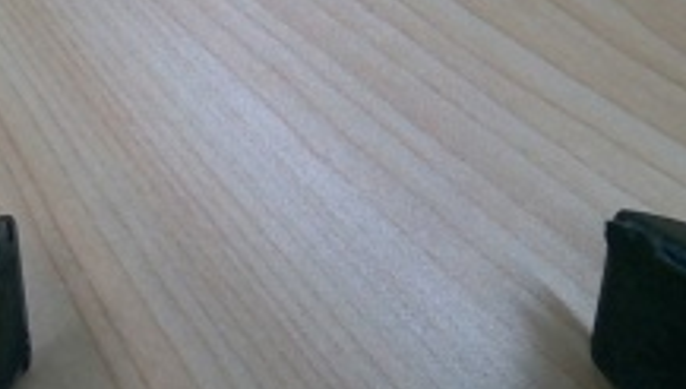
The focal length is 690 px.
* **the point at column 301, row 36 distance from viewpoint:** 0.13 metres
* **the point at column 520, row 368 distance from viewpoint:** 0.11 metres
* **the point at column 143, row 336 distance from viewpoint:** 0.10 metres
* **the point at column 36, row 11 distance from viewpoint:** 0.13 metres
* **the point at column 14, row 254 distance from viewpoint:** 0.08 metres
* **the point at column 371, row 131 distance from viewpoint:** 0.12 metres
